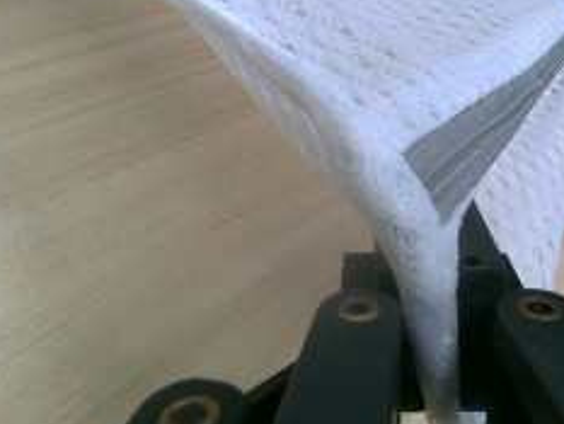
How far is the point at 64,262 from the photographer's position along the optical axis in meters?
0.125

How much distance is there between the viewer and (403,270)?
0.266ft

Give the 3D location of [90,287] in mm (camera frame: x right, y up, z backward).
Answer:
(-42, -17, -126)

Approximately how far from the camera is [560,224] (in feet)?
0.741

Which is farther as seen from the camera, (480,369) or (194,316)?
(194,316)

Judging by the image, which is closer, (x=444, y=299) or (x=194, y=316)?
(x=444, y=299)

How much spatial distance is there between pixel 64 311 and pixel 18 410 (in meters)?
0.020

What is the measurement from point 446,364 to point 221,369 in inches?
2.82

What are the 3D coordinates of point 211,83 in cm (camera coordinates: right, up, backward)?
(-2.0, 3.8, -16.1)

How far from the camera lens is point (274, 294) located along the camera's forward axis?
0.150 metres

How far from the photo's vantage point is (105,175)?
13.6 centimetres

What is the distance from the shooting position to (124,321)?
12.8 centimetres

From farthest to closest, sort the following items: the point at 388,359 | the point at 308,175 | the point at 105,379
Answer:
the point at 308,175 → the point at 105,379 → the point at 388,359

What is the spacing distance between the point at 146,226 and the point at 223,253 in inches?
0.83

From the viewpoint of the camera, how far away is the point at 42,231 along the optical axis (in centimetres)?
12.4

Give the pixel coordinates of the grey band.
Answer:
(478, 136)

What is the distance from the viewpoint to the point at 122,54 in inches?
5.83
